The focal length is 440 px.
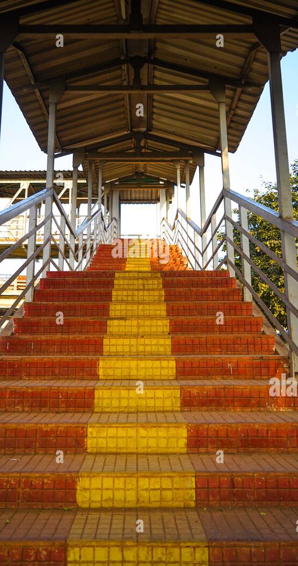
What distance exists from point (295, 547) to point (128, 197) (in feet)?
52.8

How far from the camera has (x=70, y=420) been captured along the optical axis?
287cm

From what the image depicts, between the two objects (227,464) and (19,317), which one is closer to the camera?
(227,464)

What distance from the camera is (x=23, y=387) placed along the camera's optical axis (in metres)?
3.14

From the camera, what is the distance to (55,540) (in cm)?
199

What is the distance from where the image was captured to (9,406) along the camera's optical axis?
10.3 feet

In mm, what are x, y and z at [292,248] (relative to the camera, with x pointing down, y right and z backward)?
(-299, 1234, -3757)

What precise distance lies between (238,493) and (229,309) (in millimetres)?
2327

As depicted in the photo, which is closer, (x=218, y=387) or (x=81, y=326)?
(x=218, y=387)

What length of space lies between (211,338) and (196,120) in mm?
5563

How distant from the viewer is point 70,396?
3148mm

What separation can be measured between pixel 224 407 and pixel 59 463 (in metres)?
1.26

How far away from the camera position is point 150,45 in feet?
20.6

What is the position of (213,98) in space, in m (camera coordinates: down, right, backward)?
(-3.02, 1.06, -7.11)

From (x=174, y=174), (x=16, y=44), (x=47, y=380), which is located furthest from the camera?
(x=174, y=174)

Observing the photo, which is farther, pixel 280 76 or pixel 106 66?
pixel 106 66

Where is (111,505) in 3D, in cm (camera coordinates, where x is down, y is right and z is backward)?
(119, -20, -236)

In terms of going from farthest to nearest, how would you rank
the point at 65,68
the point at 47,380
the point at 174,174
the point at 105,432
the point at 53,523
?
the point at 174,174 > the point at 65,68 > the point at 47,380 > the point at 105,432 > the point at 53,523

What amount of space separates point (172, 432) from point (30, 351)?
1.64m

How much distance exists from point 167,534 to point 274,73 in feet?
13.1

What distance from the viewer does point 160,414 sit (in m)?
3.06

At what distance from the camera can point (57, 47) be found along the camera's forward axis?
226 inches

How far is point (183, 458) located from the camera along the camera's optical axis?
2652mm
